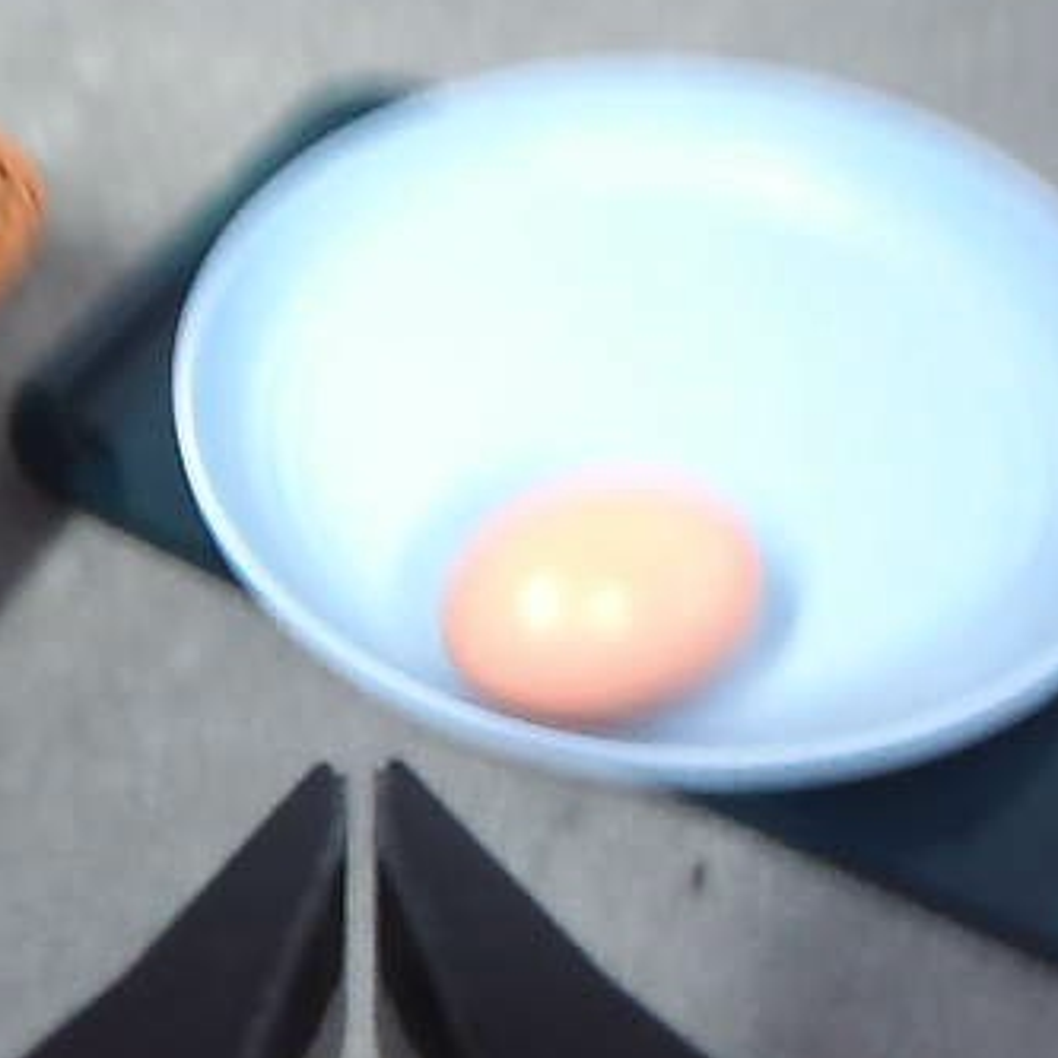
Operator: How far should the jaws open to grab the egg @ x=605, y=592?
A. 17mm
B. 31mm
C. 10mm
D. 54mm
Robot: D
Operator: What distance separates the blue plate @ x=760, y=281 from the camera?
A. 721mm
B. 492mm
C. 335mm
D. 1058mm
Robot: C
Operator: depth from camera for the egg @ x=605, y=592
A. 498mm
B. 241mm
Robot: B
